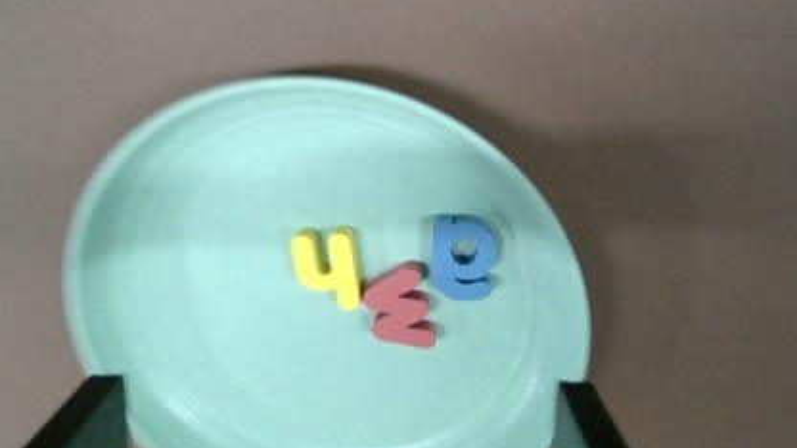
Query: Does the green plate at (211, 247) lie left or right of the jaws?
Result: Left
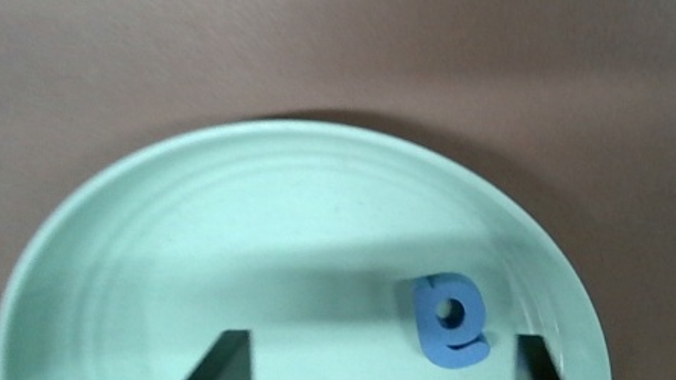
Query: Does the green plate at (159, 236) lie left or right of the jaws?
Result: Left
